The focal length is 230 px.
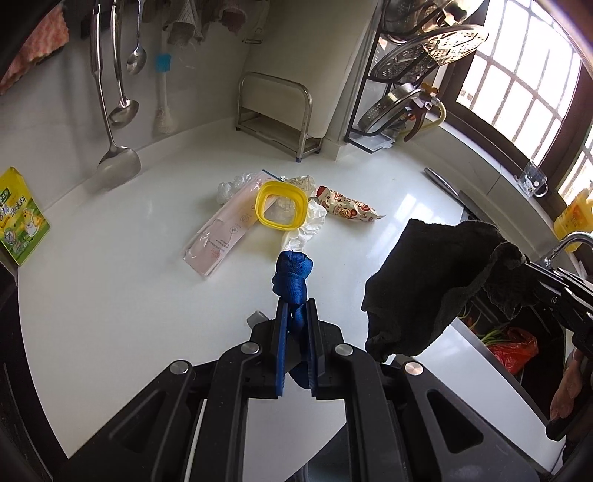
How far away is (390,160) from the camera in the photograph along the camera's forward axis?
559 mm

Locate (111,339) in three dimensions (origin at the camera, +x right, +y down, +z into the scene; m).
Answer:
(-0.232, 0.114, 0.196)

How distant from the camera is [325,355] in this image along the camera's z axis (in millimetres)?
79

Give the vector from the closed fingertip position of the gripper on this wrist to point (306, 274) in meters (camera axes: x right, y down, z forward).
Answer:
(0.006, -0.019, 0.000)

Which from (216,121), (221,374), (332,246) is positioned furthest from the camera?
(216,121)

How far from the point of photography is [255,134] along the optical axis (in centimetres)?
50.3

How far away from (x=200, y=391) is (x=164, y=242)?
11.34 inches

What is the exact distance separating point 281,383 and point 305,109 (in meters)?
0.43

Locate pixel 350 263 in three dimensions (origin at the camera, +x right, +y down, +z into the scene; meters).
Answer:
(0.079, 0.023, 0.327)

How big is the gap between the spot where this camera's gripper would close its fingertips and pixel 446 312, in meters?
0.11

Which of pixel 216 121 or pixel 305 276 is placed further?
pixel 216 121

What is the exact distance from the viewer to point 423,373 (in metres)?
0.06

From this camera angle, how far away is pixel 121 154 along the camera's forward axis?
29.0cm

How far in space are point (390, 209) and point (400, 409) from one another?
419 mm

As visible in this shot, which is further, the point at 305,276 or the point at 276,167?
the point at 276,167

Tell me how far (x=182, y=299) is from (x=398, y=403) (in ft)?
0.86

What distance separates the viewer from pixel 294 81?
35.7 cm

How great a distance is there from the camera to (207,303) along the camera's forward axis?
0.26m

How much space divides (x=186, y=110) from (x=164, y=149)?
10.1 centimetres

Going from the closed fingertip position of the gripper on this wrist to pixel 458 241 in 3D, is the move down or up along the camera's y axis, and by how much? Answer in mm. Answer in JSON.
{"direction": "up", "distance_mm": 40}

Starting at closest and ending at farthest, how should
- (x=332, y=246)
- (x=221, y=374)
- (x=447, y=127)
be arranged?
(x=221, y=374), (x=332, y=246), (x=447, y=127)

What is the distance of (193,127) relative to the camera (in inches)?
17.31

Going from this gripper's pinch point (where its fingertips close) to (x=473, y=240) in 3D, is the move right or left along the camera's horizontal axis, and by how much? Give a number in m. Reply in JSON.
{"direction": "right", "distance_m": 0.124}

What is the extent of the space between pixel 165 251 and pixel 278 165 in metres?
0.28

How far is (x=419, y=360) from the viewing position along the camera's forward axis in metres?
0.25

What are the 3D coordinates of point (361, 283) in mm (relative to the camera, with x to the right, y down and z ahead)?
(92, 50, 309)

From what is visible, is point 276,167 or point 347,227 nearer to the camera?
point 347,227
